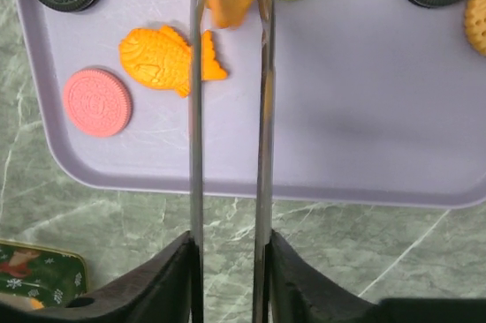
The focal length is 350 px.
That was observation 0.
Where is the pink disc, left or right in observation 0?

Left

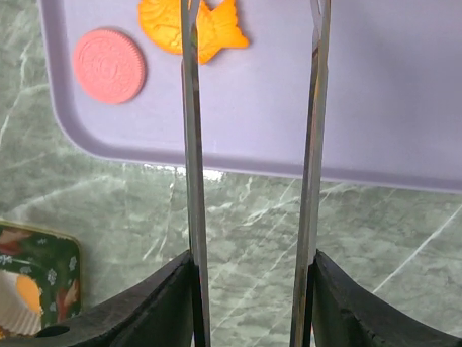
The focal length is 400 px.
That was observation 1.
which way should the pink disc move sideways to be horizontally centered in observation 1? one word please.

Right

